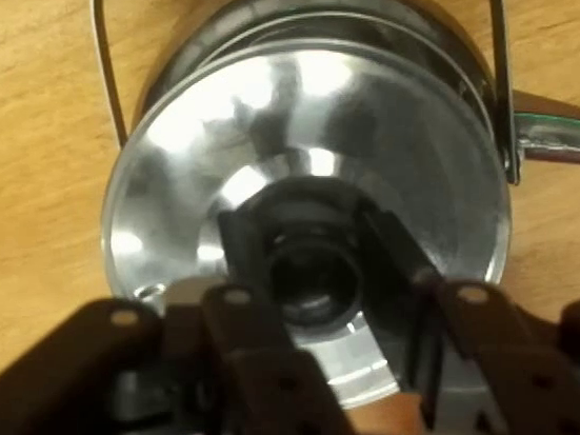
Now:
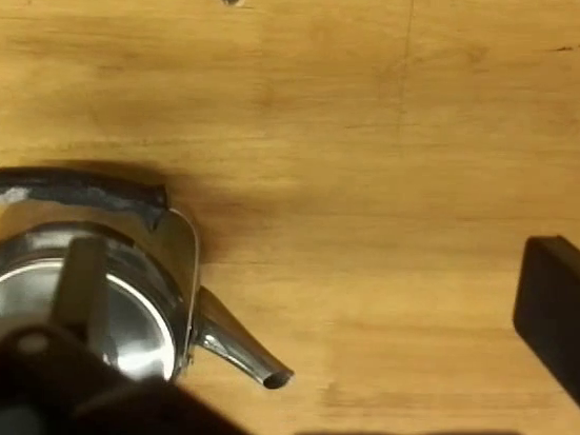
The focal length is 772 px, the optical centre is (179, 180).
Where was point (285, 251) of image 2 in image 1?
out of view
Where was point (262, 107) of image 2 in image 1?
out of view
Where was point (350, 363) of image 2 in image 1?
out of view
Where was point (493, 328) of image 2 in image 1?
out of view
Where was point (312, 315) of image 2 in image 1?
out of view
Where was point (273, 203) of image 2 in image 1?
out of view
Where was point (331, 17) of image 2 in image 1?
out of view
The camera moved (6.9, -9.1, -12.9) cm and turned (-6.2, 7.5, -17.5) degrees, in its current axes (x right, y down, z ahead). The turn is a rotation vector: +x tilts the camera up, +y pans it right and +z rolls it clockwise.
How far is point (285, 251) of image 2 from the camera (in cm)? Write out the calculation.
Match in image 1: out of view, so can't triangulate
Depth ≈ 40.4 cm
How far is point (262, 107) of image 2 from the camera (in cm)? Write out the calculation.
Match in image 1: out of view, so can't triangulate
Depth ≈ 37.1 cm
